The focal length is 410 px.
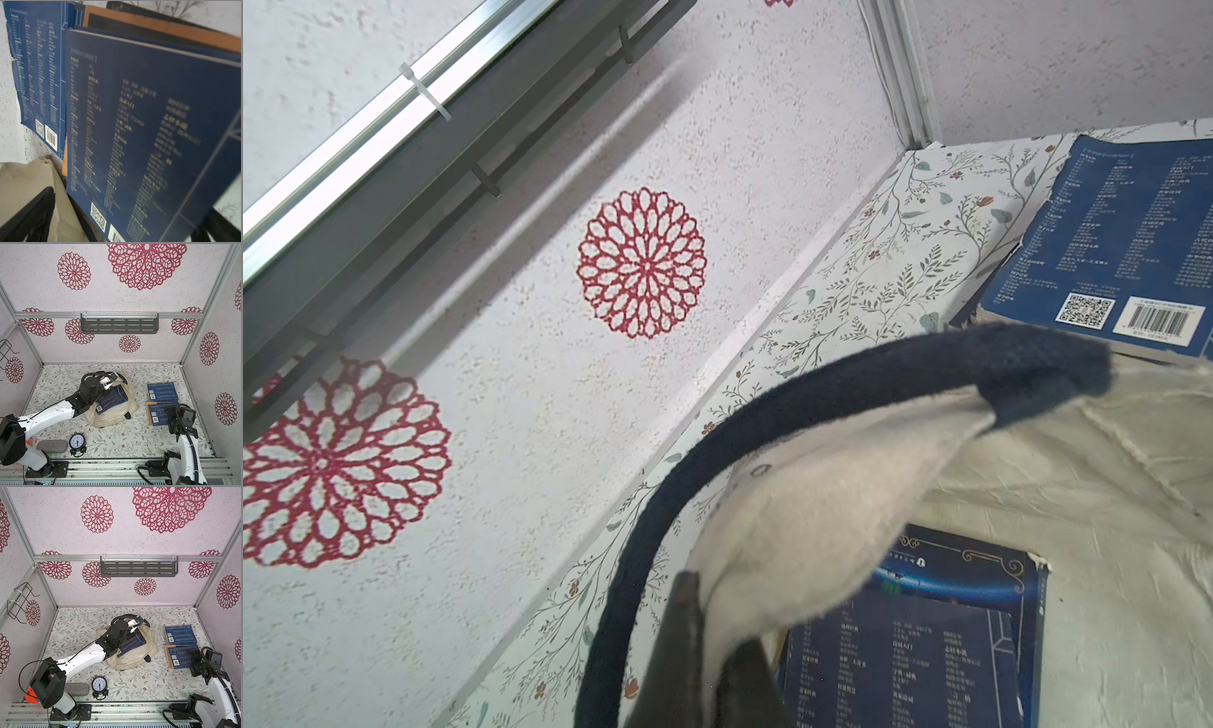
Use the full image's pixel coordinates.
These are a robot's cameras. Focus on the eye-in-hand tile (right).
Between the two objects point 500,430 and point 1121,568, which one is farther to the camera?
point 500,430

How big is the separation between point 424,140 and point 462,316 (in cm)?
15.1

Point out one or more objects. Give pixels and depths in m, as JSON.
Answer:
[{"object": "grey shelf", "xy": [416, 189], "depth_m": 0.277}, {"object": "aluminium rail", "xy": [321, 189], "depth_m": 0.305}]

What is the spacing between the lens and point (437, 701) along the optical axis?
49.8 centimetres

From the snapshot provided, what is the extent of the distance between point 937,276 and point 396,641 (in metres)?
0.721

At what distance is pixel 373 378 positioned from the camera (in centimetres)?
38.1

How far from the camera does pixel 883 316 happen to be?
46.3 cm

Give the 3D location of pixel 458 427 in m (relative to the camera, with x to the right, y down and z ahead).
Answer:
(-0.292, 0.063, 0.434)

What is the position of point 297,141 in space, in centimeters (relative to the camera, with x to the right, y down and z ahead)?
(-34.0, -16.5, 30.9)

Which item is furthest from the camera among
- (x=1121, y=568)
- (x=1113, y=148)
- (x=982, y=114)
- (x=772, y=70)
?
(x=982, y=114)

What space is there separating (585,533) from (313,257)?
39.8cm

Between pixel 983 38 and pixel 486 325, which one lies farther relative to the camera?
pixel 983 38

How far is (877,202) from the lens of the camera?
23.45 inches

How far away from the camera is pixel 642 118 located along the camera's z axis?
0.432 metres

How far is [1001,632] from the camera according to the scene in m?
0.242

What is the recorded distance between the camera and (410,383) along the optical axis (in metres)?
0.399

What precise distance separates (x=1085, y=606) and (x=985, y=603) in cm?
4.8

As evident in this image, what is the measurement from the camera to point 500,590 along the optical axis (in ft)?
1.663
